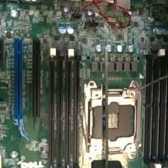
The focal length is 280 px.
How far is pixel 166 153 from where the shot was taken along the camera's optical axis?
37.8cm

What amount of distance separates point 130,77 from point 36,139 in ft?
0.458

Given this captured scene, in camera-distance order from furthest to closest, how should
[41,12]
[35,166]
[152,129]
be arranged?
1. [152,129]
2. [35,166]
3. [41,12]

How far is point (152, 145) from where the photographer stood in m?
0.373

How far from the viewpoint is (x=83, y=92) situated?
345 millimetres

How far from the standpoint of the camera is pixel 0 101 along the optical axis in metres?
0.326

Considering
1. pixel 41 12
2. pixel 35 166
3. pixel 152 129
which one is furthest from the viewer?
pixel 152 129

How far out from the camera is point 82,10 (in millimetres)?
333

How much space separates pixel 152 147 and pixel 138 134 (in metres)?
0.027

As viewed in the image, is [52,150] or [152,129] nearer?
[52,150]

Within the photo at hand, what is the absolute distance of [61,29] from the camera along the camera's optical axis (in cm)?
32.3

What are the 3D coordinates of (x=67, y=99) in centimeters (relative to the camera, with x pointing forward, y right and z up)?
(34.0, -2.0, -1.8)

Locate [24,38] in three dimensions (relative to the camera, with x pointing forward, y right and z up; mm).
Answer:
(323, -70, 54)

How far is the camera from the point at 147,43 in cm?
35.7

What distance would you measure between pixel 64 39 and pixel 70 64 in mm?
31

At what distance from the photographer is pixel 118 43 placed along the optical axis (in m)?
0.348

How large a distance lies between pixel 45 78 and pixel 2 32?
2.86 inches

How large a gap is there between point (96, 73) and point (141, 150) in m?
0.119

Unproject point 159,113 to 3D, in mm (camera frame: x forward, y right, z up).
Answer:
(371, 100, -38)

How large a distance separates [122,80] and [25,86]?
120 mm

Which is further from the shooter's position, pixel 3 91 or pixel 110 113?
pixel 110 113

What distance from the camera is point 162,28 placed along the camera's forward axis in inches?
13.97

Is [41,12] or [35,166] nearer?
[41,12]
